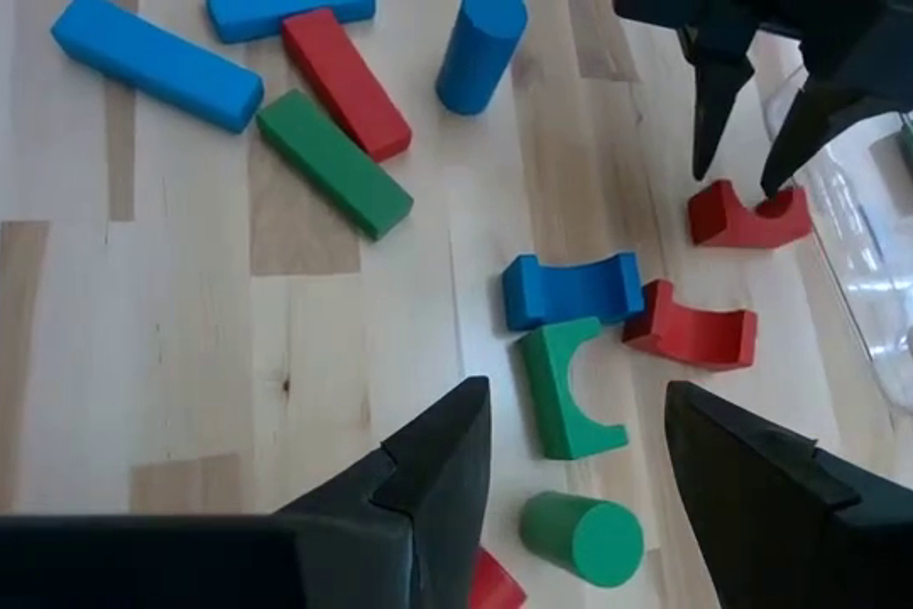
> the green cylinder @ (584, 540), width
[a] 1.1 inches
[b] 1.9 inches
a
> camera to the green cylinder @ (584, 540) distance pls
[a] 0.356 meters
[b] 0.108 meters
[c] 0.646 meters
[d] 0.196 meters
d
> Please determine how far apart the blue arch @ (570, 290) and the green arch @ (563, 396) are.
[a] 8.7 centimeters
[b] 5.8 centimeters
b
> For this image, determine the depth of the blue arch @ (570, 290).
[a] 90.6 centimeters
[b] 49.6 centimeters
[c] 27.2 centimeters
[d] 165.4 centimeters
c
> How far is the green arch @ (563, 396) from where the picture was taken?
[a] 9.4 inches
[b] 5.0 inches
a
